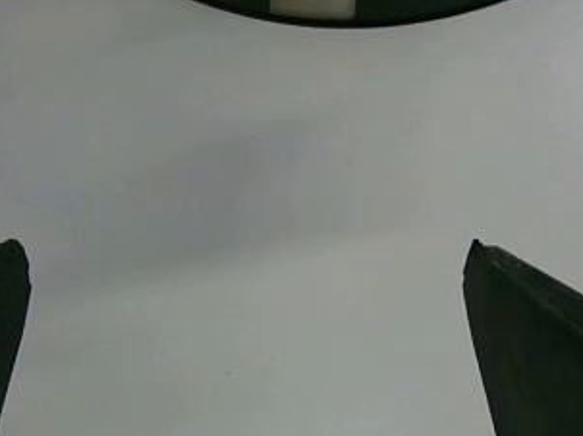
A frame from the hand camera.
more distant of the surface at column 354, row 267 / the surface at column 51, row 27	surface at column 354, row 267
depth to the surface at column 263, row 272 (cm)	27
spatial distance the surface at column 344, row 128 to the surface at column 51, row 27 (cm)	10
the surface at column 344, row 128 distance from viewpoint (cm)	24
